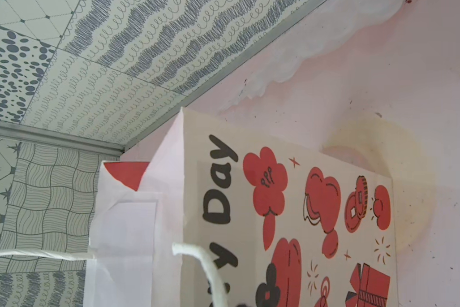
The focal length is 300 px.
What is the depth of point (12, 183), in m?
0.779
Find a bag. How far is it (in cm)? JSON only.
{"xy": [289, 215], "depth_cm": 18.6}
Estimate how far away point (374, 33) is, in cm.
37.5
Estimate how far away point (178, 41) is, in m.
0.553
